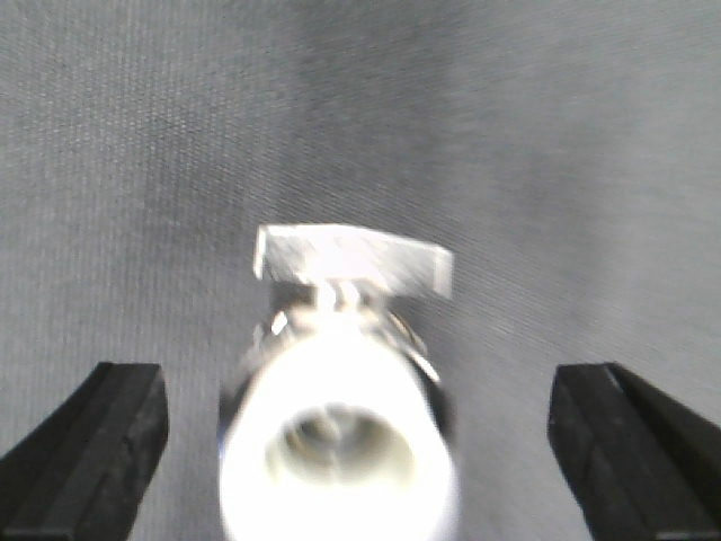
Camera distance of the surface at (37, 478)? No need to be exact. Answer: Its depth is about 8 centimeters.
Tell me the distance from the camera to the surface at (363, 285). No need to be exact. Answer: Estimated at 19 centimeters.
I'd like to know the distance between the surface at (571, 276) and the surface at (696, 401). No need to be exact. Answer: Approximately 7 centimeters.
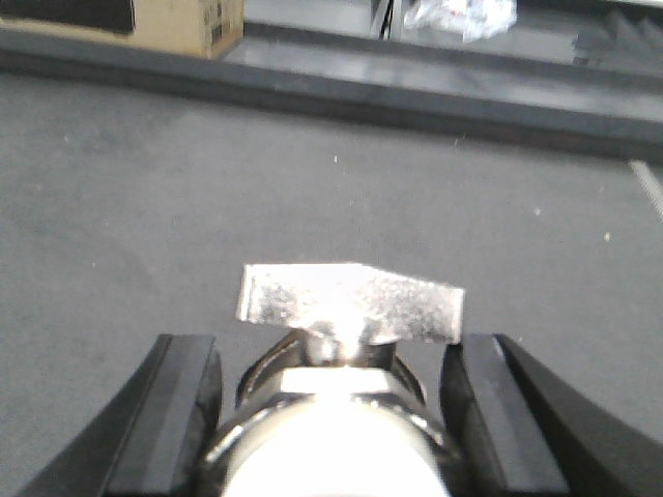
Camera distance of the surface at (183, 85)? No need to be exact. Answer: Its depth is about 90 centimeters.
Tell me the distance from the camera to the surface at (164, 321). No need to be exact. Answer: Estimated at 55 centimeters.
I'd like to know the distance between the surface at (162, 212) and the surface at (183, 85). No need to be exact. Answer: Approximately 32 centimeters.
